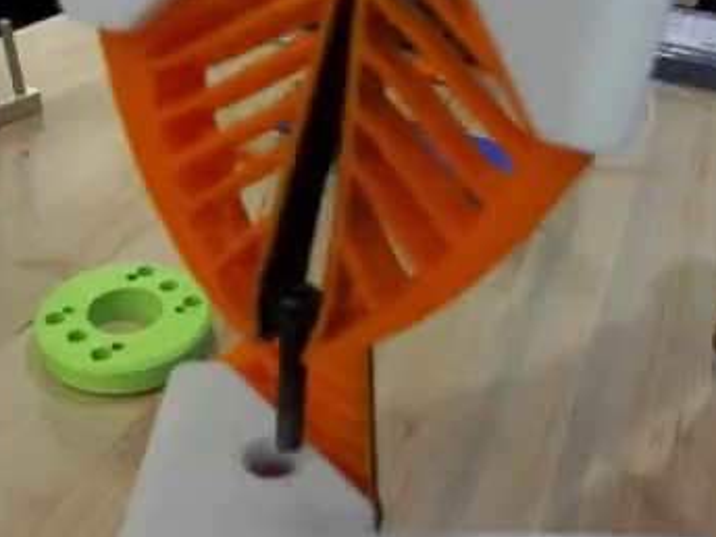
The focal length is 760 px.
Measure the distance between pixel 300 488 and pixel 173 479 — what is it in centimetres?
1.7

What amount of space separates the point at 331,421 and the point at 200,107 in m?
0.07

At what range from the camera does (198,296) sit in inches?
16.14

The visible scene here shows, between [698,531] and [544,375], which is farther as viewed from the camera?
[544,375]

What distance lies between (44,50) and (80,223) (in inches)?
12.08

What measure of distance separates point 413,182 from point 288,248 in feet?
0.10

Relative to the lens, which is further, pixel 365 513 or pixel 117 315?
pixel 117 315

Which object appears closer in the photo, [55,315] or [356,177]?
[356,177]

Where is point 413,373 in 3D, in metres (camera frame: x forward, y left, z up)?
(0.406, -0.030, -0.056)

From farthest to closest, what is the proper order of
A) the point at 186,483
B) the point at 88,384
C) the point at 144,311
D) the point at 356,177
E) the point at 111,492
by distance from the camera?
1. the point at 144,311
2. the point at 88,384
3. the point at 111,492
4. the point at 356,177
5. the point at 186,483

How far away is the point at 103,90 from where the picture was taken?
0.66 meters

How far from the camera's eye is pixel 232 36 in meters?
0.14

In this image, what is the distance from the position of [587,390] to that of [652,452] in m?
0.05

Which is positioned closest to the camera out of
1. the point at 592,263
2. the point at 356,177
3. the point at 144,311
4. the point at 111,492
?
the point at 356,177

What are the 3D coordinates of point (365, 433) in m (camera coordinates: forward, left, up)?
(0.152, -0.002, -0.033)

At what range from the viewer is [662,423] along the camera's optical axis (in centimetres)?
39.1

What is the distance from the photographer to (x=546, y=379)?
412 millimetres

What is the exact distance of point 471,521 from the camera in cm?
33.5

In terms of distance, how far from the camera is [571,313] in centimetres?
45.9

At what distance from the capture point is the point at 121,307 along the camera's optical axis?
412 millimetres

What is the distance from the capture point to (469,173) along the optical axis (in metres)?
0.13

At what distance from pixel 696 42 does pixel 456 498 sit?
2.180 feet

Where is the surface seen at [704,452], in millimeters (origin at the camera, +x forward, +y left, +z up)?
(377, -174, -93)
